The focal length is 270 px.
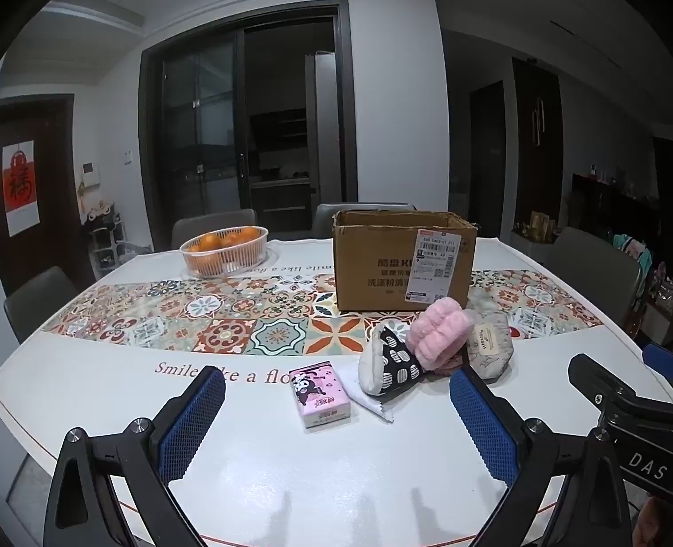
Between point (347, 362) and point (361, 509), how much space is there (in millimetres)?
202

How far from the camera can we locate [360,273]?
439 millimetres

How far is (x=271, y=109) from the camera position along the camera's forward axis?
3165mm

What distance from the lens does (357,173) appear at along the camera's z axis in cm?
158.8

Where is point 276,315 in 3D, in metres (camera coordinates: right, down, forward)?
(-0.107, 0.073, 0.473)

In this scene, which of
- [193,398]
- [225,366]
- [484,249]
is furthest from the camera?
[484,249]

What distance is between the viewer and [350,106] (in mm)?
1430

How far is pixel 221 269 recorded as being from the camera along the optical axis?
25.23 inches

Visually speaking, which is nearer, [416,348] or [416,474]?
[416,474]

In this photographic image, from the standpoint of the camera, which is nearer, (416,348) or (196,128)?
(416,348)

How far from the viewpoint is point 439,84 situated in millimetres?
1327

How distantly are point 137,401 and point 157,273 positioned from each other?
0.56 meters

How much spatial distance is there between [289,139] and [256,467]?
12.501 feet

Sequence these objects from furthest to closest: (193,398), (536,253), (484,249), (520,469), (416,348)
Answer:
(536,253)
(484,249)
(416,348)
(193,398)
(520,469)

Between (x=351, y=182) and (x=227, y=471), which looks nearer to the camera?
(x=227, y=471)

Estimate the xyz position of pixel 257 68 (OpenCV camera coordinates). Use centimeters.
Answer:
(-106.0, -280.2, 283.2)

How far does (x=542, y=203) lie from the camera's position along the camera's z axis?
2.24m

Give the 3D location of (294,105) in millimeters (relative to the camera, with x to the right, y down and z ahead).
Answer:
(-564, -2261, 3142)

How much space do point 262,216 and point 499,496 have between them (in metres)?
3.75

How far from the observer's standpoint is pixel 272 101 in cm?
311.5

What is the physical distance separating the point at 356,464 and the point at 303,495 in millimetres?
59

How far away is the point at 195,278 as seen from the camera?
65.4 cm

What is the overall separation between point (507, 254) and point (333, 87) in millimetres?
1496
